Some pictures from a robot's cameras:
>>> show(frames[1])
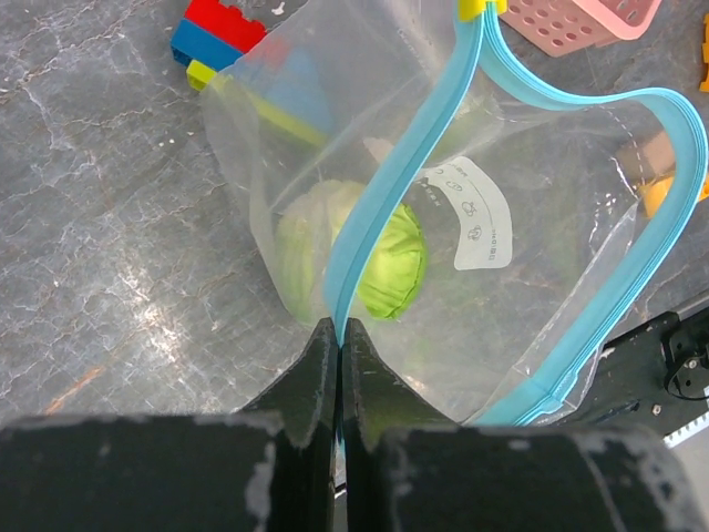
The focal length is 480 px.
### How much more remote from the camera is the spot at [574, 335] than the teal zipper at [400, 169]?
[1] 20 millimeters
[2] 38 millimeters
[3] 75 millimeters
[3]

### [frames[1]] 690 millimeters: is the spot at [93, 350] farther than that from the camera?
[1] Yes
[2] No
[2]

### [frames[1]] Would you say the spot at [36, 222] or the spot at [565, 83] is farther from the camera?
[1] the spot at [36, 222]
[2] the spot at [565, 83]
[2]

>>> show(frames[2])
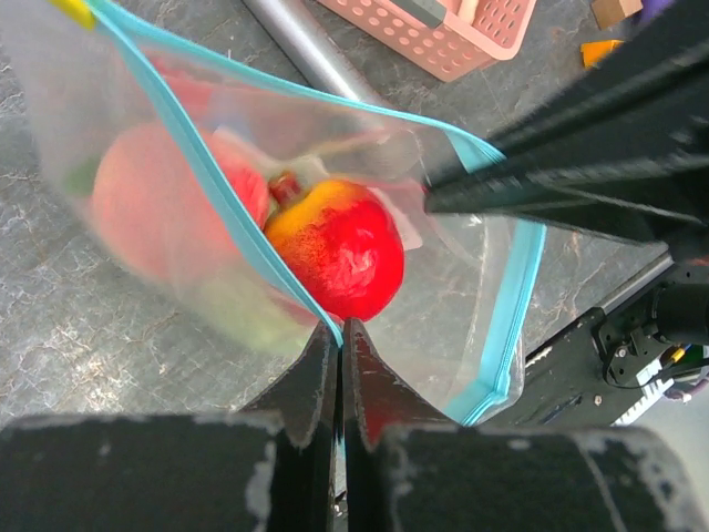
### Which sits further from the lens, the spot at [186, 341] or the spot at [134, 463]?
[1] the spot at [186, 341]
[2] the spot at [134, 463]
[1]

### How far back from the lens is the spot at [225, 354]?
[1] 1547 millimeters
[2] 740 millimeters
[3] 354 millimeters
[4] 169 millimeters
[3]

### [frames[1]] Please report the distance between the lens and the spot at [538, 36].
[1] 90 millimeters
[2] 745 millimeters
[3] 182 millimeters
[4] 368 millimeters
[4]

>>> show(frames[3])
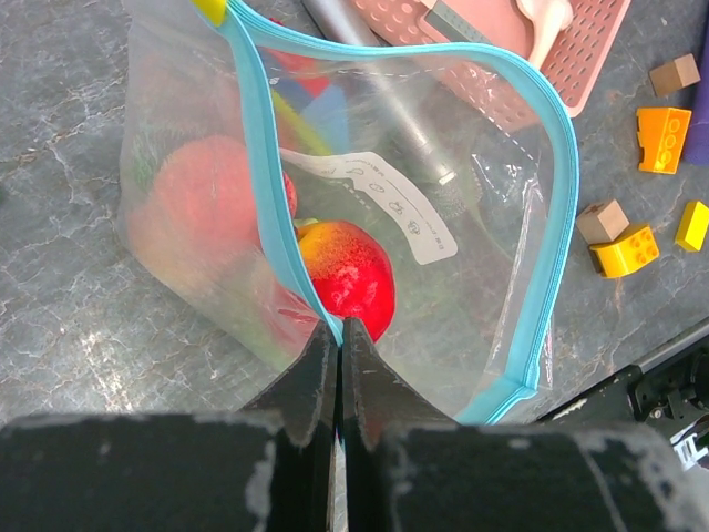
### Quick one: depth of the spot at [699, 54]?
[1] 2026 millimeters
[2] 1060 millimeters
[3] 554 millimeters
[3]

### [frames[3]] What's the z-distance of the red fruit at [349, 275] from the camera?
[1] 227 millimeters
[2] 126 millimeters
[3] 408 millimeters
[1]

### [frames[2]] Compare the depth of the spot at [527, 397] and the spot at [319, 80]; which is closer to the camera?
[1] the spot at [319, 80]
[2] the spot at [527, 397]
[1]

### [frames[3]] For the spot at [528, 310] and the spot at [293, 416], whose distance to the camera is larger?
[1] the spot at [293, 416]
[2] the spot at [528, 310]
[2]

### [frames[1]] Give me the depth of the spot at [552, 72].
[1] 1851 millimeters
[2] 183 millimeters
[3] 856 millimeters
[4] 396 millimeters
[4]

